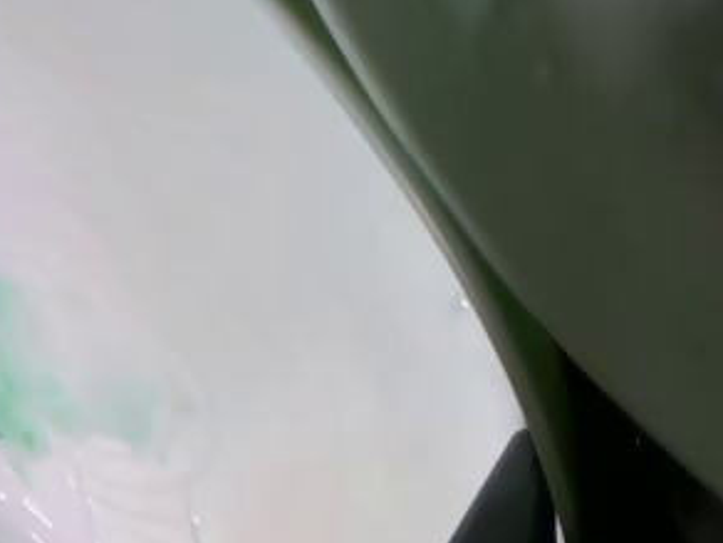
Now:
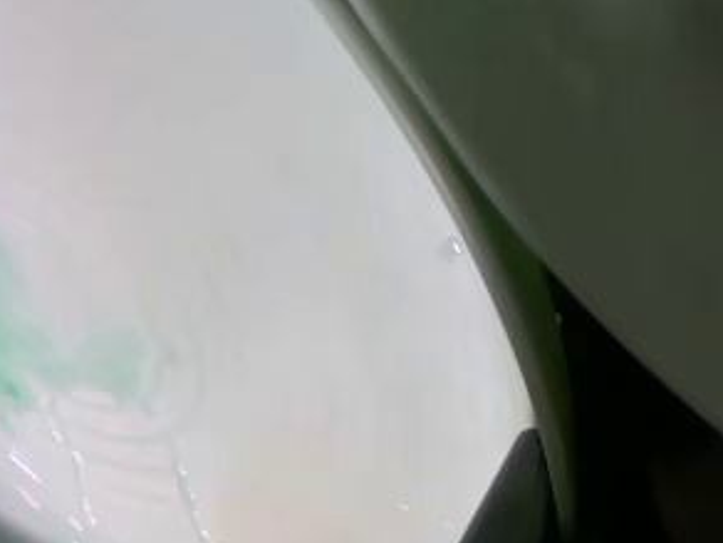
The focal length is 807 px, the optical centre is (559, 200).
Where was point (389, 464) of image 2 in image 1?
[400, 518]
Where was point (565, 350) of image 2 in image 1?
[574, 412]
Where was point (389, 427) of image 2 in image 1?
[401, 482]
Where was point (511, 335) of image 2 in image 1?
[520, 397]
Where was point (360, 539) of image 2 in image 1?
out of view
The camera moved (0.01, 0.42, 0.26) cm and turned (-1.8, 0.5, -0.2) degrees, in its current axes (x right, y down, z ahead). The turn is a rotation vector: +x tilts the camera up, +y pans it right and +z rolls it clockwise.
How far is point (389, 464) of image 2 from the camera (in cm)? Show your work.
In image 1: (400, 518)
Lens distortion: small
With the camera's turn undone = (400, 518) rotated by (1.8, -0.5, 0.2) degrees = (394, 489)
Parallax in y = 489 − 464 = 25 px
Pixels from centre = 489 − 200 = 289 px
Depth = (focal length × move down − pixels from centre × move ahead) / parallax = (807 × 0.42 − 289 × 0.26) / 25 = (338.94 − 75.14) / 25 = 263.8 / 25 = 10.6 cm
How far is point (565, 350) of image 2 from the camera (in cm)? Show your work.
In image 1: (574, 412)
Lens distortion: small
With the camera's turn undone = (574, 412) rotated by (1.8, -0.5, 0.2) degrees = (566, 385)
Parallax in y = 385 − 350 = 35 px
Pixels from centre = 385 − 200 = 185 px
Depth = (focal length × move down − pixels from centre × move ahead) / parallax = (807 × 0.42 − 185 × 0.26) / 35 = (338.94 − 48.1) / 35 = 290.84 / 35 = 8.3 cm
